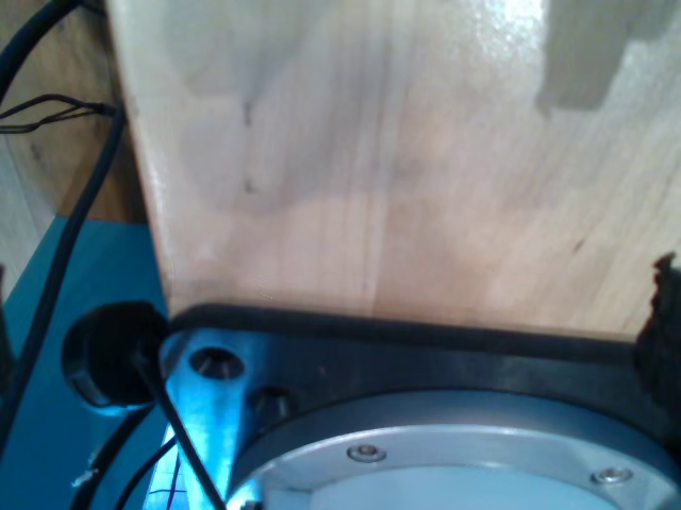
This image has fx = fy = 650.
Estimate the distance between the camera and the spot at pixel x=321, y=216. (in cm) -> 11.5 cm
Find which of the spot at pixel x=392, y=451 and the spot at pixel x=532, y=176 lies farther from the camera. -> the spot at pixel x=392, y=451
distance camera the spot at pixel x=371, y=40
(in cm) -> 9.1 cm
How far is the spot at pixel x=532, y=176 away from the spot at pixel x=415, y=239? (in cm) -> 2.3 cm
Which object has the greater depth, the spot at pixel x=276, y=414 or the spot at pixel x=366, y=282? -> the spot at pixel x=276, y=414
How far is the spot at pixel x=415, y=239 from me, looking through this camera? (in cm) -> 11.7 cm
what's the real distance the spot at pixel x=392, y=451 to the spot at pixel x=366, y=282
(in cm) -> 4.0 cm
Not the pixel distance, the real one: how far is the spot at pixel x=276, y=414 from the spot at pixel x=371, y=40? (in cm) -> 8.9 cm
